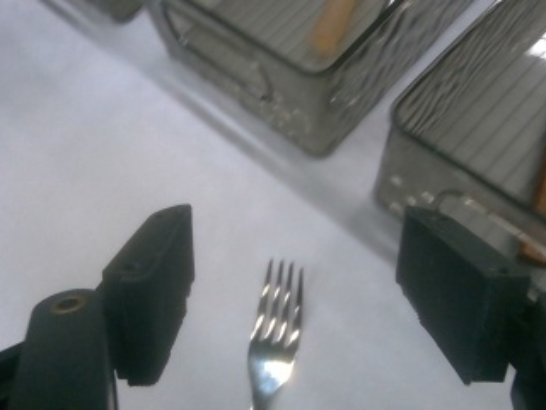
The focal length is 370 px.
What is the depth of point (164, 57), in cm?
27.4
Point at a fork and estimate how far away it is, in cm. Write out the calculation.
Position in the image: (277, 330)
Edge pixels: (252, 331), (299, 342)
Size in pixels = √((299 - 252)² + (342 - 331)²) = 48 px
Physical size ≈ 2.4 cm
Depth = focal length · physical size / size in pixels = 370 · 2.4 / 48 = 18.5 cm
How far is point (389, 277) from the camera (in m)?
0.194
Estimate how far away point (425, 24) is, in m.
0.206
